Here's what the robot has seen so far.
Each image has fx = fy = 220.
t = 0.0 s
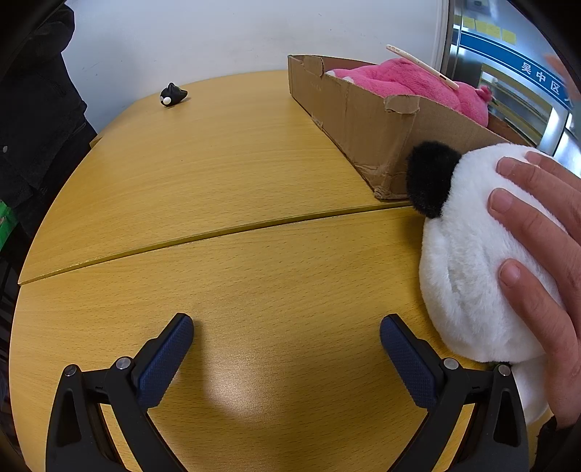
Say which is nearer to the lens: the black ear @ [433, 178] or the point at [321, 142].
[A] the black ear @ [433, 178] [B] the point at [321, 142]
A
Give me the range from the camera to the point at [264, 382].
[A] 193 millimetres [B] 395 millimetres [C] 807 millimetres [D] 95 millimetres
D
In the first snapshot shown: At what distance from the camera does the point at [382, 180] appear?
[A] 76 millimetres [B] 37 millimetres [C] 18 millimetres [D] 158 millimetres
D
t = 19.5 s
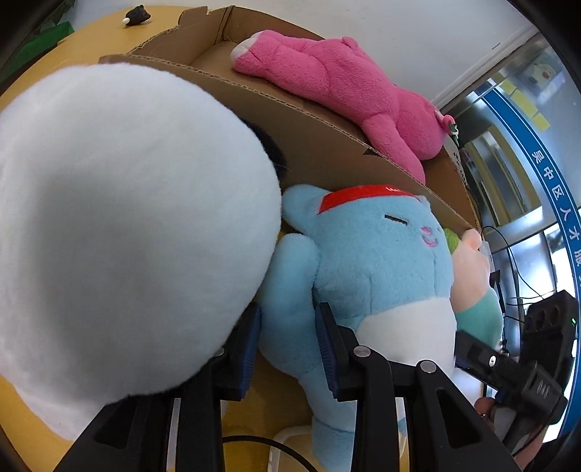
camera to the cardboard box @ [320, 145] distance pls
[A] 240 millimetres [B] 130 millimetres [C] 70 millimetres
B
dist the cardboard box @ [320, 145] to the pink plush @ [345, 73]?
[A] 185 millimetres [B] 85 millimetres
A
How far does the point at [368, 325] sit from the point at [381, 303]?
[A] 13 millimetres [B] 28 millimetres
A
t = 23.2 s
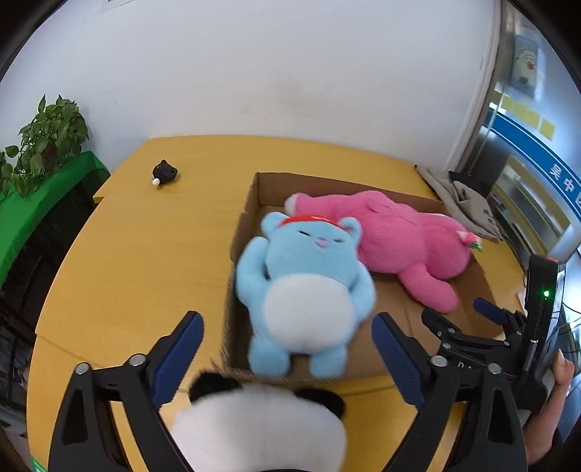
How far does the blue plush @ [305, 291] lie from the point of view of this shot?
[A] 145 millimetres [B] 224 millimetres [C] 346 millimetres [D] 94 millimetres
B
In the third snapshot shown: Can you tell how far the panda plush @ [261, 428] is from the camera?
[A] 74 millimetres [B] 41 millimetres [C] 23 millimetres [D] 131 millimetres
D
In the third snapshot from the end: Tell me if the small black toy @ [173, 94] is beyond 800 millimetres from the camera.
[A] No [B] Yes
A
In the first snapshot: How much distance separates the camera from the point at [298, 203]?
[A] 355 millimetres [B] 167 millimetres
B
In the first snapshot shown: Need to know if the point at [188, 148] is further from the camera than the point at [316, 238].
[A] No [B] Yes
B
